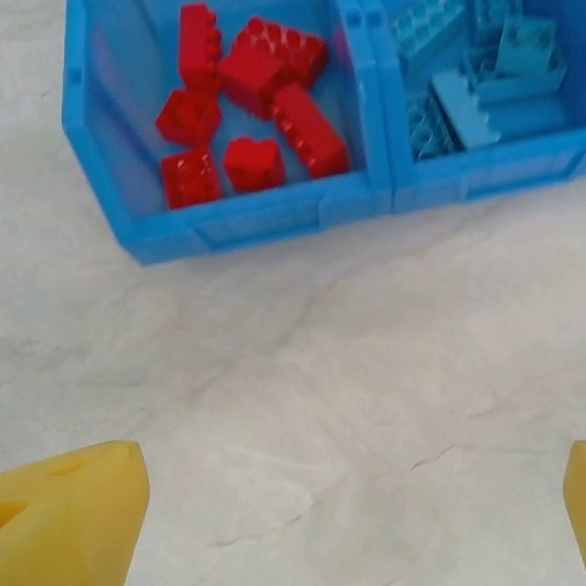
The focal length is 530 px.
Query: Left of the end effector or right of it, where's the small red block at column 191, row 180?
Options: left | right
Result: left
Query: Please estimate how far the small red block at column 191, row 180 lies ahead of the gripper tips along its pointing axis.
Options: 155 mm | 413 mm | 254 mm
Result: 254 mm
